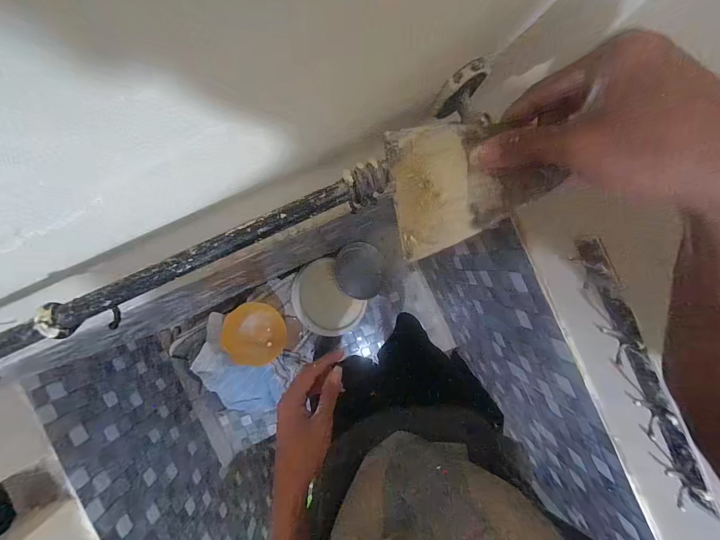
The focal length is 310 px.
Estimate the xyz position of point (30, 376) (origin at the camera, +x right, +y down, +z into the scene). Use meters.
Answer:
(-0.742, 0.241, 0.695)

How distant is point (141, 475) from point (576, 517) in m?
1.167

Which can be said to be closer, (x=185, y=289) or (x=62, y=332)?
(x=62, y=332)

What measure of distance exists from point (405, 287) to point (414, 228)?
114.7 centimetres

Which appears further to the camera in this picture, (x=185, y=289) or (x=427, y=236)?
(x=185, y=289)

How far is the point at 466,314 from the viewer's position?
93.6 centimetres

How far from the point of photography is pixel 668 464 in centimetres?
40.8

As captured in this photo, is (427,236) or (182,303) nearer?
(427,236)

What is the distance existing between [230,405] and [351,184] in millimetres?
1233

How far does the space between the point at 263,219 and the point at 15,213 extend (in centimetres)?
66.7

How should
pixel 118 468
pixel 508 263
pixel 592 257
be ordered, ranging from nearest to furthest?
pixel 592 257 → pixel 508 263 → pixel 118 468

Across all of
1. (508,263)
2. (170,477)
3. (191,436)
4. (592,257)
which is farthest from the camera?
(191,436)

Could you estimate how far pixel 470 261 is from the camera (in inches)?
28.35

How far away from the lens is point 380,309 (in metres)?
1.324

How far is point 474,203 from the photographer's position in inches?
7.90

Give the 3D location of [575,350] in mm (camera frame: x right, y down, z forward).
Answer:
(339, 126, 485)

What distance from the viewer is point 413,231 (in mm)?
213

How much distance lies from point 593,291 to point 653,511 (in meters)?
0.387

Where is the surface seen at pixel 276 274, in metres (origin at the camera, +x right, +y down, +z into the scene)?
(-0.321, 0.017, 1.182)

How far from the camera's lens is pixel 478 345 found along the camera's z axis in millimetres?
969

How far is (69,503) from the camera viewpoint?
67.8cm

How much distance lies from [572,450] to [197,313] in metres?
1.171

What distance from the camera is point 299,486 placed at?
0.300 meters
